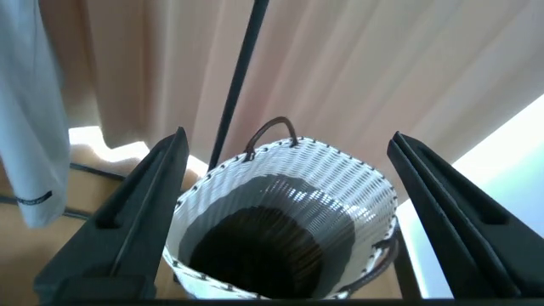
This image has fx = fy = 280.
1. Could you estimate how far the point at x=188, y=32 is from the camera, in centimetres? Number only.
67.3
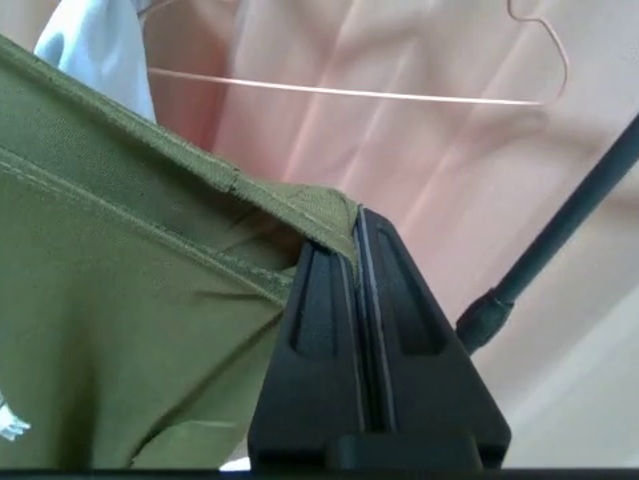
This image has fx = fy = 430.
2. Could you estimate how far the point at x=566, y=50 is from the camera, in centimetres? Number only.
43.4
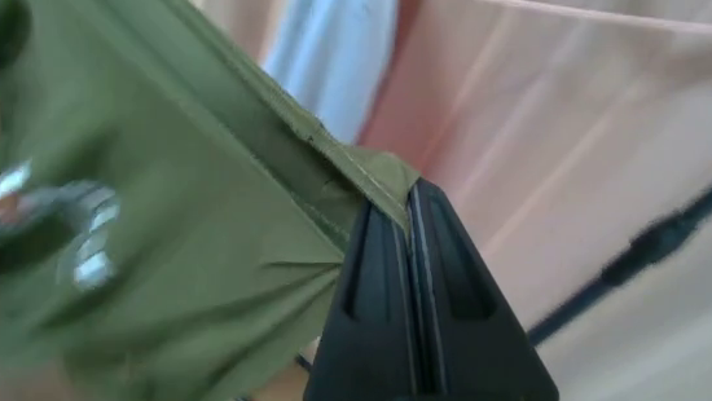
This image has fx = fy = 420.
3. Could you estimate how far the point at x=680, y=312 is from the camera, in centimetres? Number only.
58.0
